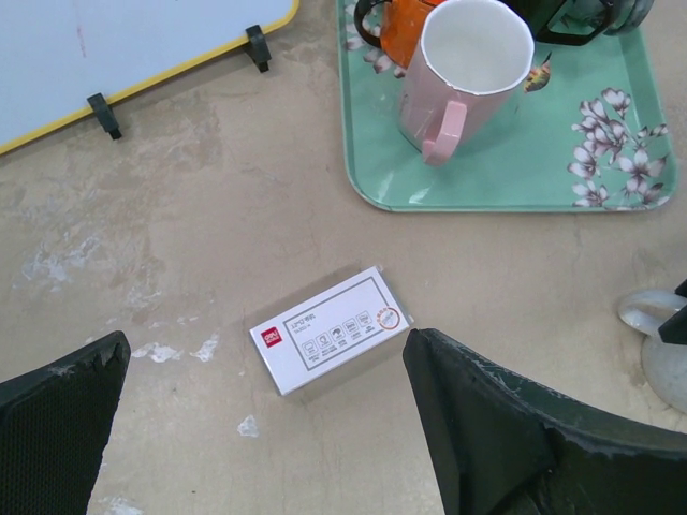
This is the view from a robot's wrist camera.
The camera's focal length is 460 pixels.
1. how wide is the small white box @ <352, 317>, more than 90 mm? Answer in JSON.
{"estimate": false}
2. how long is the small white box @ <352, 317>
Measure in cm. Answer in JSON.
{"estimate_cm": 11.0}
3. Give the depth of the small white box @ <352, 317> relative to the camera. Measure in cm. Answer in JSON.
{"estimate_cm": 35.2}
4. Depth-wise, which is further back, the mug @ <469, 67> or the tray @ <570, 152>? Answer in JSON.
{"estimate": "tray"}
